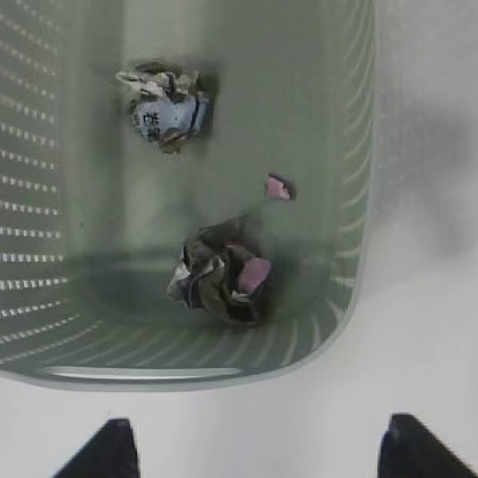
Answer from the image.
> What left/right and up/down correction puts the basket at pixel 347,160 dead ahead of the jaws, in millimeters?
Right: 43 millimeters and up: 10 millimeters
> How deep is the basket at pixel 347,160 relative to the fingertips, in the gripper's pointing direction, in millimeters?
~181 millimeters
